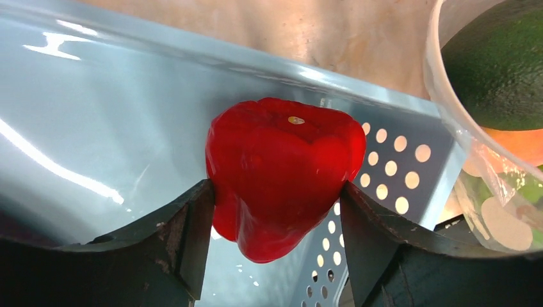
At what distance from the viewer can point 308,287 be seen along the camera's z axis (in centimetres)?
21.6

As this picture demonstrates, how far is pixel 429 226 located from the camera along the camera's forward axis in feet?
0.445

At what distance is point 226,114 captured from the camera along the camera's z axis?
0.126m

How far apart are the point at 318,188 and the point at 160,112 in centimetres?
10.6

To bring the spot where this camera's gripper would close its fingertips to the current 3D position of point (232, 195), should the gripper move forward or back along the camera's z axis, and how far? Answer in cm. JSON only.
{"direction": "back", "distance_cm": 2.4}

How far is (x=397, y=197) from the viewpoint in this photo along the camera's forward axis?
147mm

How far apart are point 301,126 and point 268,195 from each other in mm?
32

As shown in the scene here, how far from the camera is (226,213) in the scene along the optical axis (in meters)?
0.134

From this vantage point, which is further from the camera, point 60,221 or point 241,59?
point 60,221

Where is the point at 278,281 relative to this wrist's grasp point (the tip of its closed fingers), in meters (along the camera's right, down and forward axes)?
(0.002, 0.088, 0.081)

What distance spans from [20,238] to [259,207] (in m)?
0.156

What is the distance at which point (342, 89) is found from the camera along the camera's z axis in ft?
0.322

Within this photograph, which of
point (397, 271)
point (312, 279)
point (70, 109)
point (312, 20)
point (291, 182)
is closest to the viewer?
point (397, 271)

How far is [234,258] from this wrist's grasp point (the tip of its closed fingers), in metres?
0.091

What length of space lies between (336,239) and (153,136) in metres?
0.137

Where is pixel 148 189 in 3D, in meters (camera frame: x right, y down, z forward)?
(-0.081, 0.023, 0.175)

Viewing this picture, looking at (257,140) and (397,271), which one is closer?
(397,271)

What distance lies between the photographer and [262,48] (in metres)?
0.167

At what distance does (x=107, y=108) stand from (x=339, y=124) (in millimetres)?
126

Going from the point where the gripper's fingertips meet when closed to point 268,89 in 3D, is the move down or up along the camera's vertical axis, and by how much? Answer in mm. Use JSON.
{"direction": "up", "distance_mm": 60}

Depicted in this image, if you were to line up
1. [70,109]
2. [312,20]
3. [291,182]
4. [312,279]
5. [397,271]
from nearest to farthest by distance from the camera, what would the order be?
[397,271]
[291,182]
[70,109]
[312,20]
[312,279]

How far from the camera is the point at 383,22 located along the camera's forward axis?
18.2cm

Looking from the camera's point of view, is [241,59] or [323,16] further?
[323,16]

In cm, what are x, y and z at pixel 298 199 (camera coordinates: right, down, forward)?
(0.9, 1.8, 10.9)

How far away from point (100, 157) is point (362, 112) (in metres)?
0.164

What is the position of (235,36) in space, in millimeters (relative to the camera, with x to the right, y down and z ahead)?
(-23, -68, 161)

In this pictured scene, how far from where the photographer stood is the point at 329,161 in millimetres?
109
